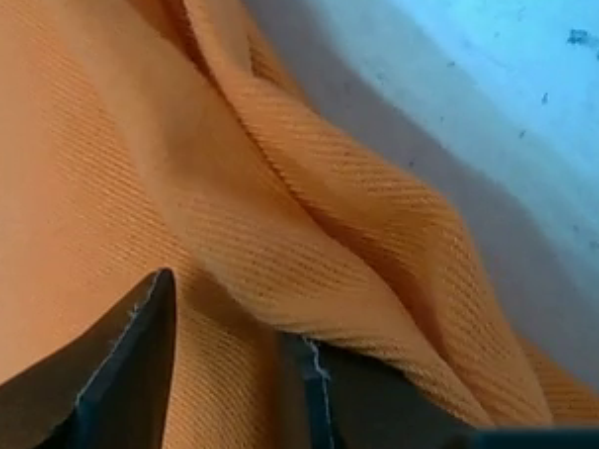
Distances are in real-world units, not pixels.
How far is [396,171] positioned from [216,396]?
5.6 centimetres

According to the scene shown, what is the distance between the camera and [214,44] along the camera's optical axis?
0.477 ft

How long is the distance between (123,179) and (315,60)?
47 mm

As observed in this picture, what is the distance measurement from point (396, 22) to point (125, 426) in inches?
3.26

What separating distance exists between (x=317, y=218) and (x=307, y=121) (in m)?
0.017

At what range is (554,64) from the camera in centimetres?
11.8

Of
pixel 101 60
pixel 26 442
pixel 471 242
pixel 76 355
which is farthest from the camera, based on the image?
pixel 101 60

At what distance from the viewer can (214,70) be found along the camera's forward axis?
145 mm

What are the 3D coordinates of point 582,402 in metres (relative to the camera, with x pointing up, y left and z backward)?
(-0.026, -0.042, -0.117)

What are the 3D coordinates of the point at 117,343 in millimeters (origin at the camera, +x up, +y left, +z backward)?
(-16, 25, -105)

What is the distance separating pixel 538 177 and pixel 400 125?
0.090 feet

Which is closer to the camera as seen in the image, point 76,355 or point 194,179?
point 76,355

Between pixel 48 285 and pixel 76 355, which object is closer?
pixel 76 355

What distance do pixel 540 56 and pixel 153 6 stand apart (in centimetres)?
8.3

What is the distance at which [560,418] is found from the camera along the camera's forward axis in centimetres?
11.6

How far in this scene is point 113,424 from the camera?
0.086 metres

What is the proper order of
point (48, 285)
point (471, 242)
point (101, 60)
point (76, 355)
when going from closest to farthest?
1. point (76, 355)
2. point (471, 242)
3. point (101, 60)
4. point (48, 285)

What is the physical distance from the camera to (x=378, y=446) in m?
0.073

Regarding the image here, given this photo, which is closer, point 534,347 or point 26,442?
point 26,442

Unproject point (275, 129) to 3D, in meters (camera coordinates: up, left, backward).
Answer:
(0.017, 0.004, -0.137)

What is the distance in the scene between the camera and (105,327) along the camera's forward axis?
11.3 cm

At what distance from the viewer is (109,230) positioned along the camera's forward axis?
0.165 metres

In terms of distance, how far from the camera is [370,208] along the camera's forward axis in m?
0.127
